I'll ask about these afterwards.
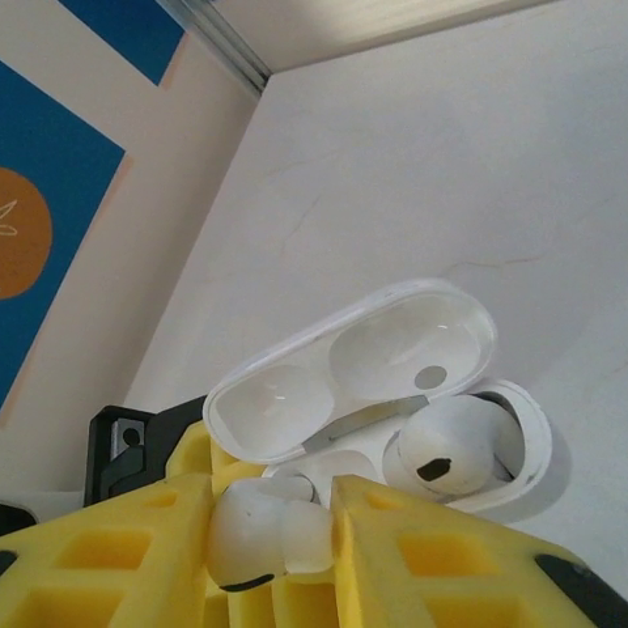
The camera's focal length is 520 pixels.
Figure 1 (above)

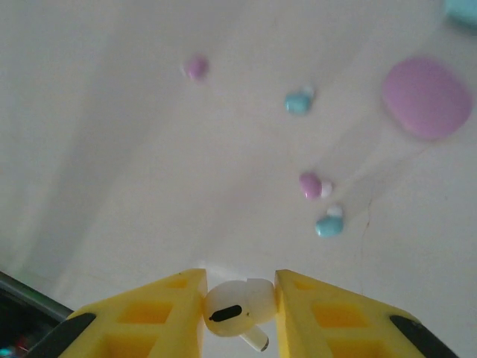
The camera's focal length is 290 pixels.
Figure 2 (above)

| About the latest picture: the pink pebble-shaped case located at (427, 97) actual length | 0.060 m |
